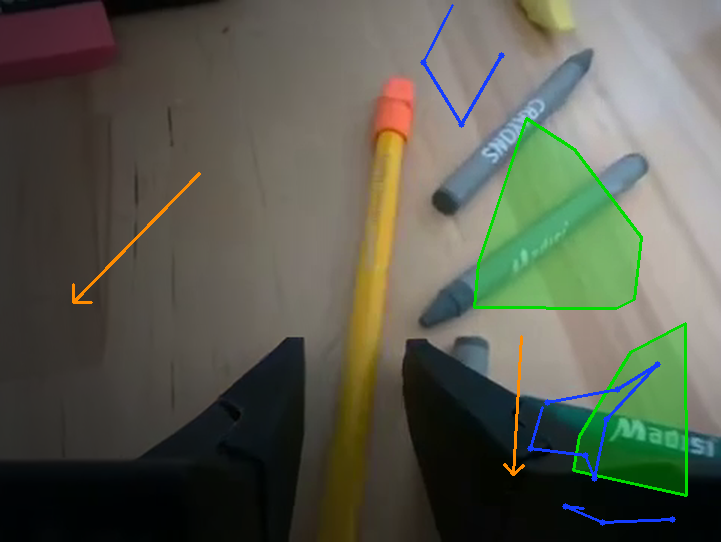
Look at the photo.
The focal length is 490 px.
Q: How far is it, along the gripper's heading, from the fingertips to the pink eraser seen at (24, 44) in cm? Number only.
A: 5.3
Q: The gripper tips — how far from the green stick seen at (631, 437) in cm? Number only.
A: 6.2
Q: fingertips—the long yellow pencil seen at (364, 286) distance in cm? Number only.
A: 1.7
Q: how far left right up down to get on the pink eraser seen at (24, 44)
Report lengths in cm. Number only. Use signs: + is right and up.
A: [-9.1, 6.8]
